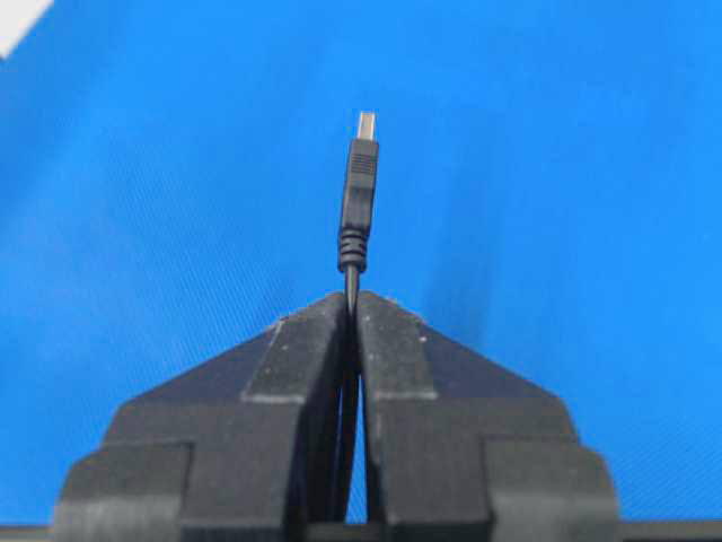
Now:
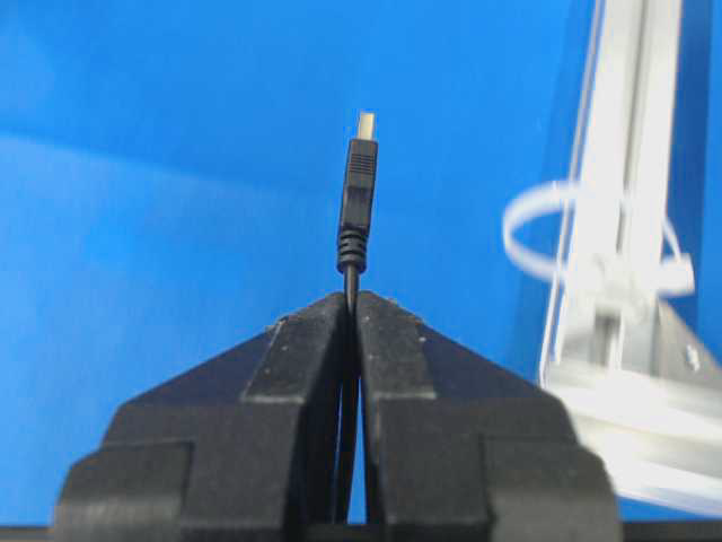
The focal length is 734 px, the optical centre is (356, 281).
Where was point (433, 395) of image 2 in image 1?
on the gripper
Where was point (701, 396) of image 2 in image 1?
out of view
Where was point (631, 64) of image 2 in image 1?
out of view
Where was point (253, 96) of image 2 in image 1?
out of view
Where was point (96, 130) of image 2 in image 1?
out of view
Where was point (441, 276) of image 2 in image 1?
out of view
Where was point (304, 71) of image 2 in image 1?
out of view
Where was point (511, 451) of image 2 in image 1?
on the gripper
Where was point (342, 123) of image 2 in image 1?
out of view
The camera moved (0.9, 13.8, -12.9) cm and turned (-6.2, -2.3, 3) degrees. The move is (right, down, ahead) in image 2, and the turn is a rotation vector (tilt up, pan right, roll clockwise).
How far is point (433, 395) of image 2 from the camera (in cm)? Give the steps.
Same point in image 1: it moves with the camera, so can't triangulate
Depth ≈ 8.2 cm
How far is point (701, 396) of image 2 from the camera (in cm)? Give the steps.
Same point in image 1: out of view, so can't triangulate
Depth ≈ 21.6 cm
